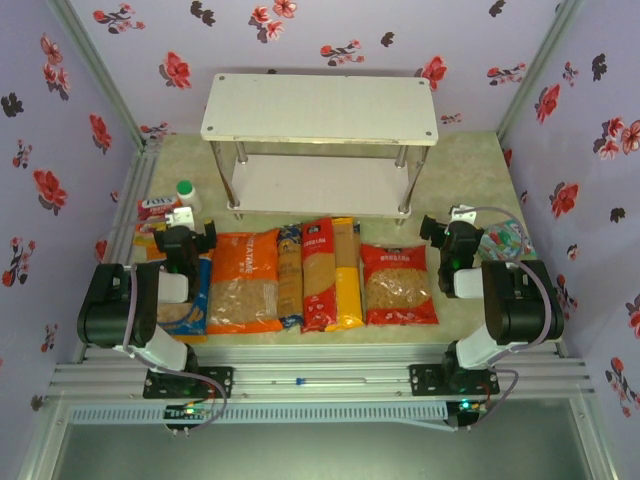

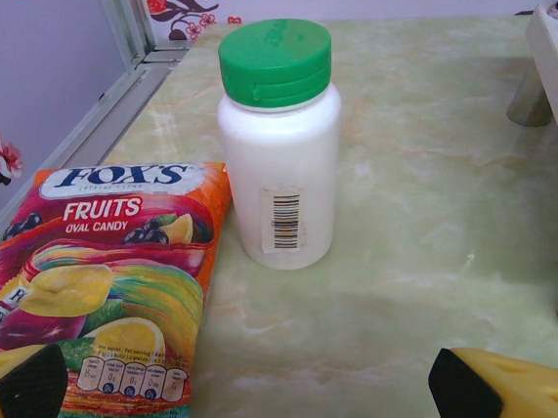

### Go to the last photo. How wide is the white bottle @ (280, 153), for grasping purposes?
roughly 4.5 cm

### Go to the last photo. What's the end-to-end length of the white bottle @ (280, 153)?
roughly 11.0 cm

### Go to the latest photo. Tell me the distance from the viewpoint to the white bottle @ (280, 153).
roughly 14.1 cm

